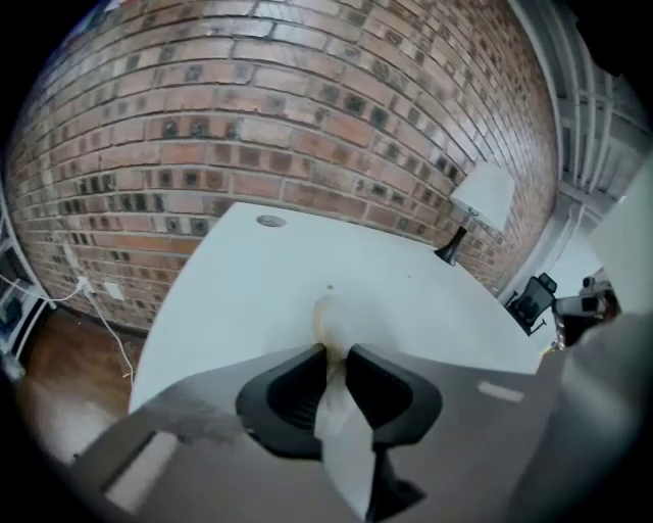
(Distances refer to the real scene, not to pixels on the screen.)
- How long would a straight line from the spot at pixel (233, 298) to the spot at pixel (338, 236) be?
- 24.5 cm
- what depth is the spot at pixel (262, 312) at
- 13.3 cm
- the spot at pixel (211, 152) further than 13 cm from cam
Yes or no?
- yes
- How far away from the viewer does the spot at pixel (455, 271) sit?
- 43.9 cm
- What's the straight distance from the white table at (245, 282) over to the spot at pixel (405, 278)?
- 26.3 cm
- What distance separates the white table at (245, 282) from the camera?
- 15.3 cm
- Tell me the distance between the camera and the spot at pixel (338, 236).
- 32.8 cm
